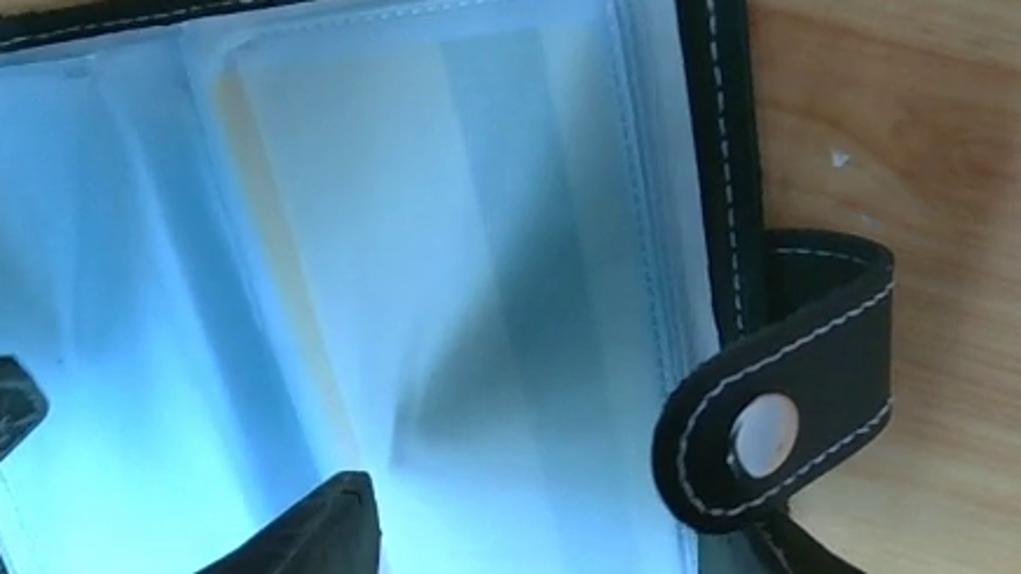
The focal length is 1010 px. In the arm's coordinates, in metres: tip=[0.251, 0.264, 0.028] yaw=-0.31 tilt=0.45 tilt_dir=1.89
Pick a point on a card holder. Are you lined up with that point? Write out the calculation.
Card holder: at (326, 205)
Spot straight below the gripper: (507, 472)
Offset right in the picture: about -0.026 m
Offset up in the picture: about 0.041 m
Picture right, in the arm's axes = (cos(yaw), sin(yaw)) = (cos(-0.31), sin(-0.31)) = (0.952, -0.305)
Picture up, in the arm's axes = (-sin(yaw), cos(yaw)) = (0.305, 0.952)
Move = offset right * picture right + offset up * picture up = -0.026 * (0.952, -0.305) + 0.041 * (0.305, 0.952) = (-0.012, 0.047) m
New position = tip + move = (0.251, 0.264) + (-0.012, 0.047) = (0.239, 0.311) m
Length of the move = sqrt((-0.012)^2 + 0.047^2) = 0.049 m
Lined up (within 0.02 m)? 0.049 >= 0.02, so no
